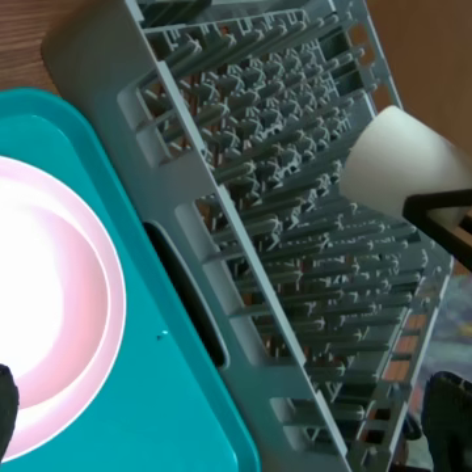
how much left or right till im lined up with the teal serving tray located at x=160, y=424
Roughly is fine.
The left-right offset of the teal serving tray located at x=160, y=424 with respect to the end effector is 5cm left.
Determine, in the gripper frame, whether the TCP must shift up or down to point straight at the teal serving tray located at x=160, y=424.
For pointing at the teal serving tray located at x=160, y=424, the required vertical shift in the tool frame is down.
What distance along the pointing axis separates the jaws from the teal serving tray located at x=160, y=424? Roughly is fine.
In the pointing direction, the distance still to close between the jaws and the teal serving tray located at x=160, y=424 is 17cm.
